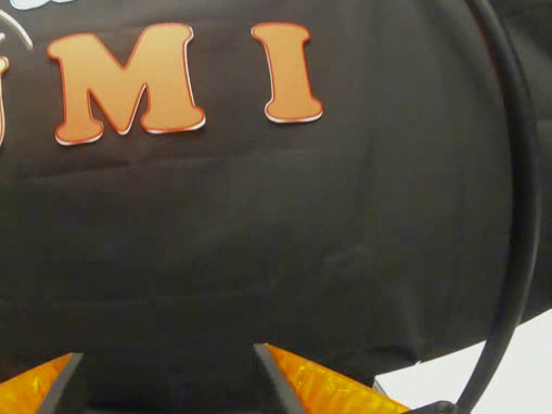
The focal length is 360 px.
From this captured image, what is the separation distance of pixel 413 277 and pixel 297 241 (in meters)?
0.485

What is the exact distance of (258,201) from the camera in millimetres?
936

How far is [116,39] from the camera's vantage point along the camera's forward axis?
0.738 meters

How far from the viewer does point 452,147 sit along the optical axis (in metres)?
1.090

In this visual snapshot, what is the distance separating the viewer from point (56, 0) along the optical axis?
652 millimetres

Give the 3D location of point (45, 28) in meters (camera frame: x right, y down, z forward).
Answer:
(-0.560, -0.556, 0.655)

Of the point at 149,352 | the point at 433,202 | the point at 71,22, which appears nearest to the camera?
the point at 71,22

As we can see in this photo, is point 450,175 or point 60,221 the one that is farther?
point 450,175

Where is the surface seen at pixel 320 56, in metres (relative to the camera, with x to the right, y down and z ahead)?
(0.158, -0.480, 0.925)

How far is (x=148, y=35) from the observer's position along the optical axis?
764 mm

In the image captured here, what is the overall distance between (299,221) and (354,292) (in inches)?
13.30

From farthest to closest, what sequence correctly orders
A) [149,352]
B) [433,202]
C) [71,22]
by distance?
[433,202] > [149,352] > [71,22]

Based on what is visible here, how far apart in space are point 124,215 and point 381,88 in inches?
34.10

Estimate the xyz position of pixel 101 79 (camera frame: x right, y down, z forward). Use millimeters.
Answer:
(-417, -375, 742)

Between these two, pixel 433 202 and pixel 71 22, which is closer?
pixel 71 22

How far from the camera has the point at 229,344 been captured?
1.001m

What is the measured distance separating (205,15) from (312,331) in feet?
3.650

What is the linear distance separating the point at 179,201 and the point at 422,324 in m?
1.038

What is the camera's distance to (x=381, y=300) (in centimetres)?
112.0

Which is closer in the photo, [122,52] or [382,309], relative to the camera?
[122,52]

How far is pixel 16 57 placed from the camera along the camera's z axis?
0.641 m

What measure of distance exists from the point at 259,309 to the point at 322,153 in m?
0.540

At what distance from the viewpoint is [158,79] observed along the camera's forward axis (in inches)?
31.31
